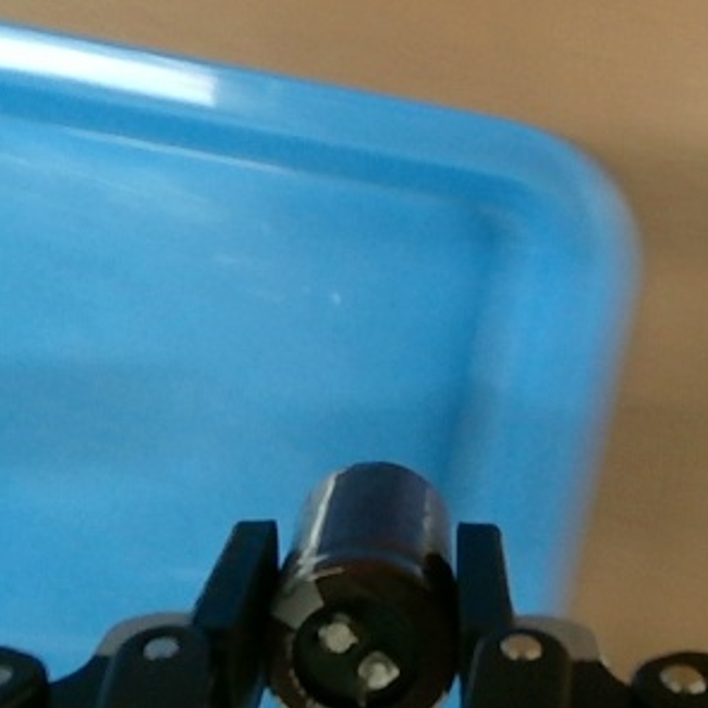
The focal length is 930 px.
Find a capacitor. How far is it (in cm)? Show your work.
Location: (362, 611)
Endpoints: (273, 601), (453, 601)
Size in pixels = 453 - 273 = 180 px
Physical size ~ 2.7 cm
Distance from the camera = focal length * physical size / size in pixels = 930 * 2.7 / 180 = 13.9 cm
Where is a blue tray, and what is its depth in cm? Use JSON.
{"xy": [22, 309], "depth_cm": 25.9}
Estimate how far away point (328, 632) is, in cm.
13.5
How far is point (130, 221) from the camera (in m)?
0.258
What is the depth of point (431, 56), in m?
0.257
